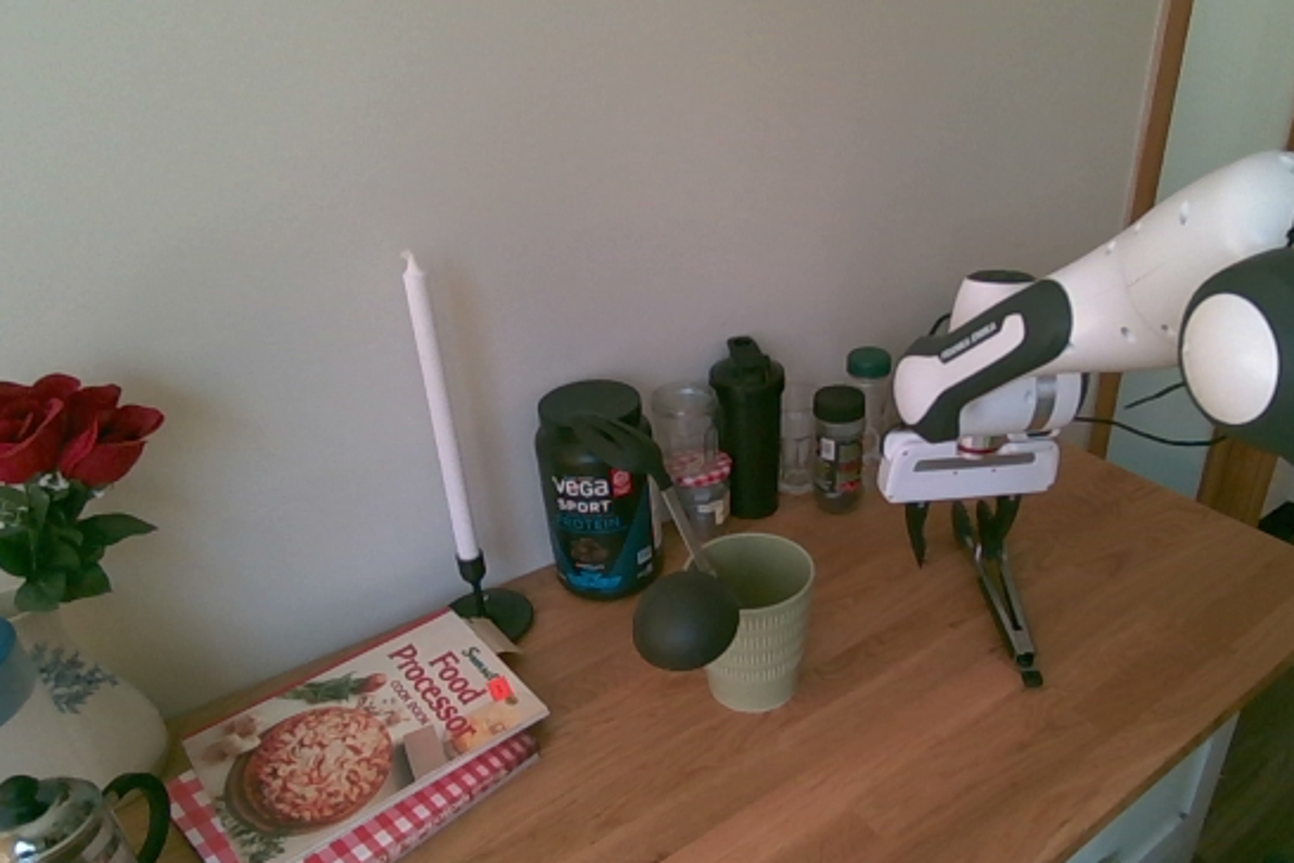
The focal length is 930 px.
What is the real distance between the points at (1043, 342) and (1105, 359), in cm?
4.5
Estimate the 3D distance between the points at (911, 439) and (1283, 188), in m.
0.499
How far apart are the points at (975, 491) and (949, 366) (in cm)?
27.5
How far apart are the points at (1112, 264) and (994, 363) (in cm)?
12.2
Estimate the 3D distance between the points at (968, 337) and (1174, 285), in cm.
20.0
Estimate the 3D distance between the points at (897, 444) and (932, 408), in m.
0.174
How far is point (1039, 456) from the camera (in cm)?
102.3
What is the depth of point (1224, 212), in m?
0.545
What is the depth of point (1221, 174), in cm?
56.0
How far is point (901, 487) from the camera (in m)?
1.015
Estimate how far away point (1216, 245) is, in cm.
55.1
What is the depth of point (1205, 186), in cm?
56.8
